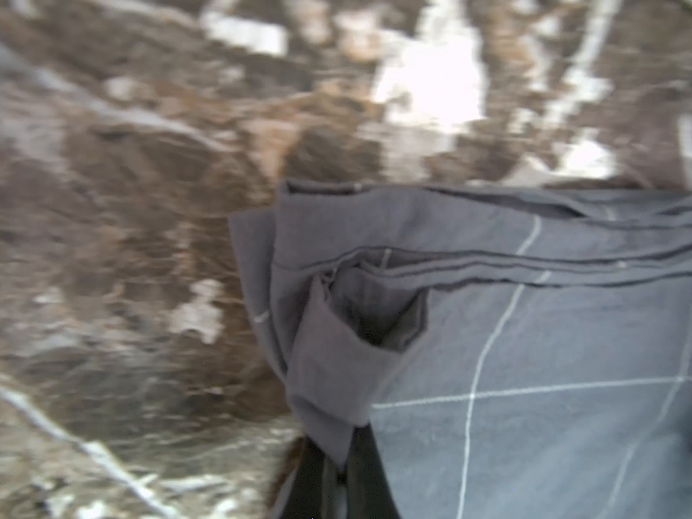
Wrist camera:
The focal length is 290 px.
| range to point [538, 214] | 4.1 inches |
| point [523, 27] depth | 3.4 inches |
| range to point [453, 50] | 3.3 inches |
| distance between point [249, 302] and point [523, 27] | 4.4 inches |
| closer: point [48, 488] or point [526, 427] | Point [48, 488] |
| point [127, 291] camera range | 3.1 inches |
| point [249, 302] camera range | 3.3 inches |
